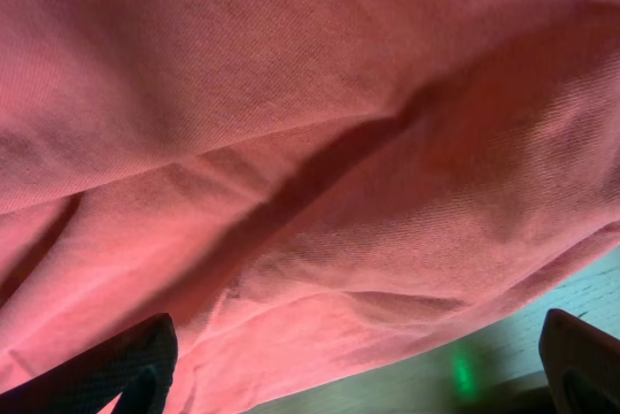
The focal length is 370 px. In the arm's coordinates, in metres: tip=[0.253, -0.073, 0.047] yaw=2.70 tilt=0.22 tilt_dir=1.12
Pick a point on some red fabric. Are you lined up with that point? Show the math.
Red fabric: pixel (320, 176)
Spot straight below the gripper: (355, 256)
Gap right in the image ≈ -0.013 m
Gap up in the image ≈ 0.011 m
Image right, in the arm's axes = (cos(yaw), sin(yaw)) = (cos(2.70), sin(2.70)) = (-0.904, 0.427)
Image up, in the arm's axes = (-sin(yaw), cos(yaw)) = (-0.427, -0.904)
Move = gap right × image right + gap up × image up = -0.013 × (-0.904, 0.427) + 0.011 × (-0.427, -0.904) = (0.007, -0.015) m
New position = tip + move = (0.253, -0.073) + (0.007, -0.015) = (0.260, -0.088) m
Length of the move = √(0.007² + (-0.015)²) = 0.017 m
Lined up (within 0.02 m)? 0.017 < 0.02, so yes
